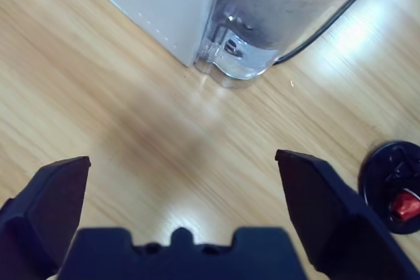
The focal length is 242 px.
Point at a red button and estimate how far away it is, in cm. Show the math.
Pixel: (400, 199)
Endpoints: (402, 190), (411, 218)
Span in pixels = sqrt((411 - 402)^2 + (218 - 190)^2) = 29 px
True span ≈ 3.0 cm
Distance = focal length * true span / span in pixels = 242 * 3.0 / 29 = 25.0 cm
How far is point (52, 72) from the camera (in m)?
0.26
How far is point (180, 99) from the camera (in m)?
0.27
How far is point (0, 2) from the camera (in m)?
0.26
